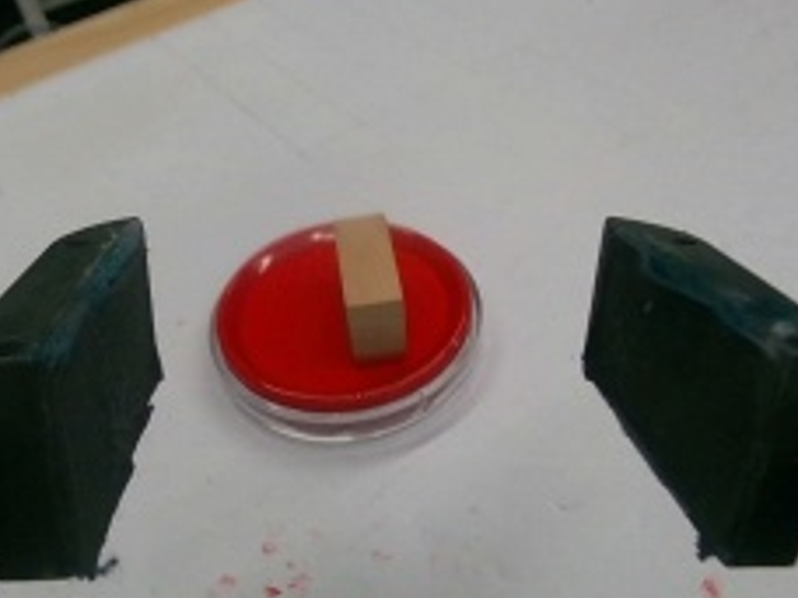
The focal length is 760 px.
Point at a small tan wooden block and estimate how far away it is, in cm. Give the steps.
Location: (365, 246)
Edges: (362, 220), (382, 358)
Apparent size = sqrt((382 - 362)^2 + (358 - 220)^2) = 139 px
True size ≈ 3.9 cm
Depth = focal length * true size / apparent size = 760 * 3.9 / 139 = 21.3 cm
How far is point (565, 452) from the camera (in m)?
0.20
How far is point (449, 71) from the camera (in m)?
0.34
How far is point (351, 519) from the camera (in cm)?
19.3
